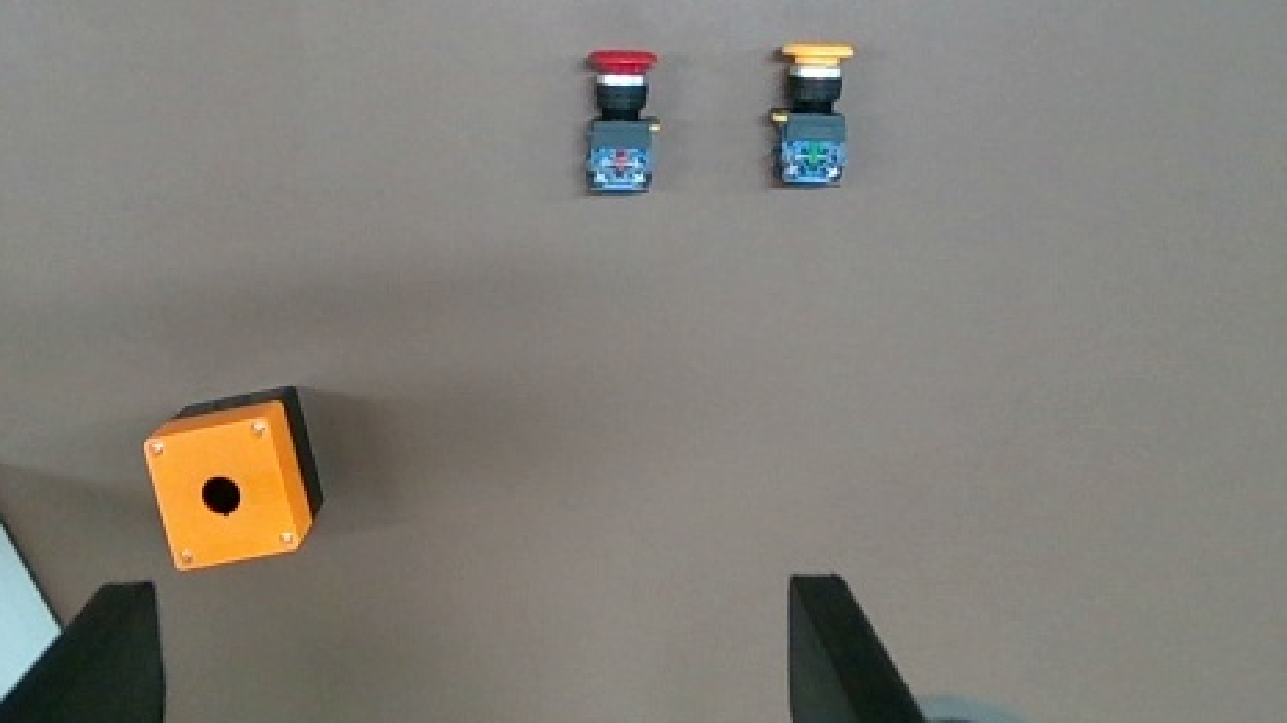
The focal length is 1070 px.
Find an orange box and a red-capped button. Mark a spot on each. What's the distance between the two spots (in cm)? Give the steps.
Orange box: pixel (236, 473), depth ≈ 58.3 cm
Red-capped button: pixel (608, 59), depth ≈ 58.8 cm
Offset across the image ≈ 30.5 cm
Depth offset = 58.8 - 58.3 = 0.5 cm
Straight-line distance = sqrt(offset across the image^2 + depth offset^2) = sqrt(30.5^2 + 0.5^2) = 30.5 cm
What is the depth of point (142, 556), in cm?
65.7
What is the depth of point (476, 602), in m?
0.66
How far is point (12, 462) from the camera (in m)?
0.65
